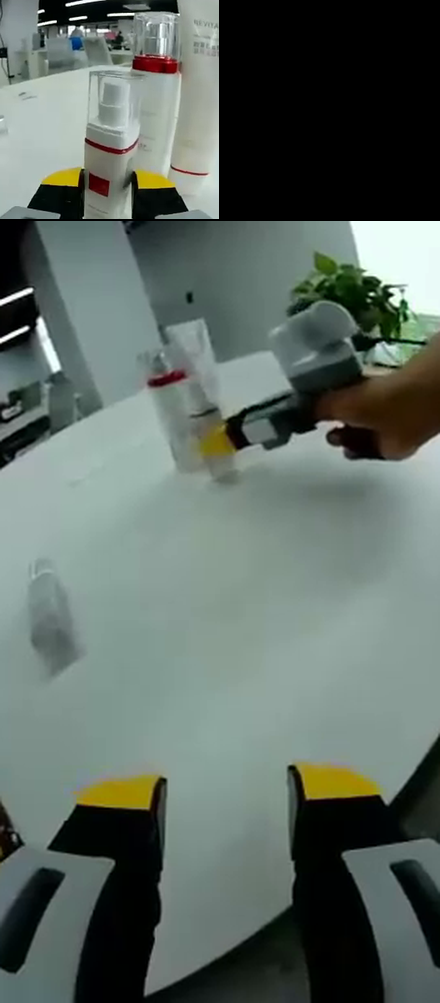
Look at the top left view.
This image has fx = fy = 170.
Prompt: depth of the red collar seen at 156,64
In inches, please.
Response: 4.8 in.

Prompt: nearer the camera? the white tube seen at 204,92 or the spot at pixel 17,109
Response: The white tube seen at 204,92.

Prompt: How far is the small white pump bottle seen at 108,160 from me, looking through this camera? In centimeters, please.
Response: 9.3 cm.

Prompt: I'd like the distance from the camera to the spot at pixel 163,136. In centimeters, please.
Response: 13.9 cm.

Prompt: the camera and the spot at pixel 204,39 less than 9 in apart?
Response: Yes.

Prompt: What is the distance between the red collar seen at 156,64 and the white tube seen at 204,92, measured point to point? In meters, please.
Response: 0.043 m.

